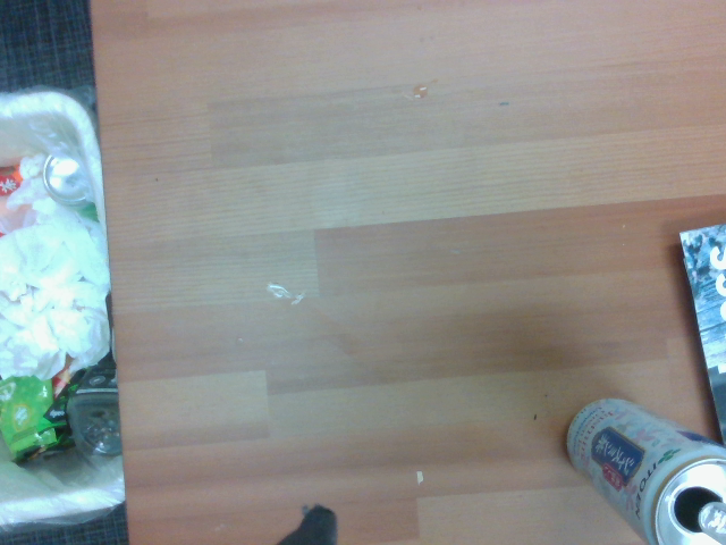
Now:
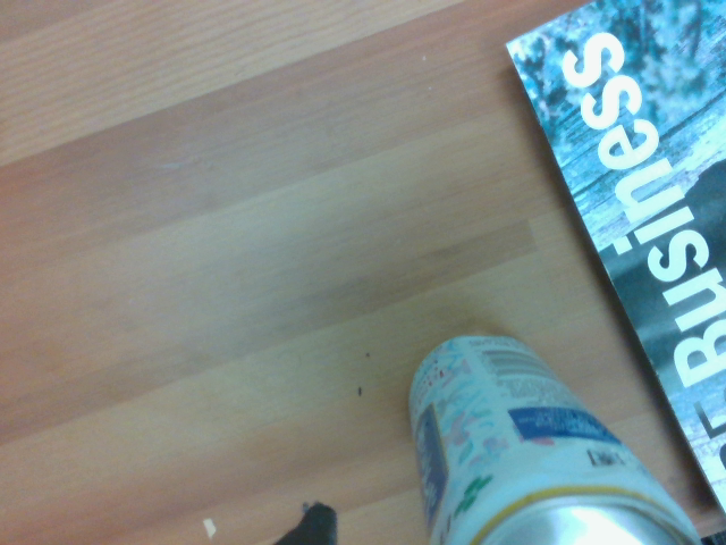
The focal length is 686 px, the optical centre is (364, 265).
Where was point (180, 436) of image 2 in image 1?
[416, 415]
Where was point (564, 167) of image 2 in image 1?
[698, 312]
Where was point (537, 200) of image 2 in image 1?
[674, 328]
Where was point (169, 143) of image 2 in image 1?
[457, 237]
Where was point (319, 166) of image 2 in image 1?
[543, 272]
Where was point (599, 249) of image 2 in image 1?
[708, 367]
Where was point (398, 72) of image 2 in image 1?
[605, 229]
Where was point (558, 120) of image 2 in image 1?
[701, 285]
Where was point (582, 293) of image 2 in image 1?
[689, 392]
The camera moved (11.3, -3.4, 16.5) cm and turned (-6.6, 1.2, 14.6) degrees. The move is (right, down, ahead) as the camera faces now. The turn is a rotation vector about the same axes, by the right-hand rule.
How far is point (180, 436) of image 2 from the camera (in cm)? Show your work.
Same point in image 1: (416, 415)
Lens distortion: small
Without the rotation = (416, 415) rotated by (6.6, -1.2, -14.6) degrees = (426, 319)
Parallax in x = 426 - 180 = 246 px
Pixels from centre = 426 - 364 = 62 px
Depth = (focal length · move right - pixels from centre · move ahead) / parallax = (686 · 11.3 - 62 · 16.5) / 246 = (7751.8 - 1023) / 246 = 6728.8 / 246 = 27.4 cm
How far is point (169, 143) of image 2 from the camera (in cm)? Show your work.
Same point in image 1: (457, 237)
Lens distortion: small
Without the rotation = (457, 237) rotated by (6.6, -1.2, -14.6) degrees = (423, 137)
Parallax in x = 423 - 169 = 254 px
Pixels from centre = 423 - 364 = 59 px
Depth = (focal length · move right - pixels from centre · move ahead) / parallax = (686 · 11.3 - 59 · 16.5) / 254 = (7751.8 - 973.5) / 254 = 6778.3 / 254 = 26.7 cm
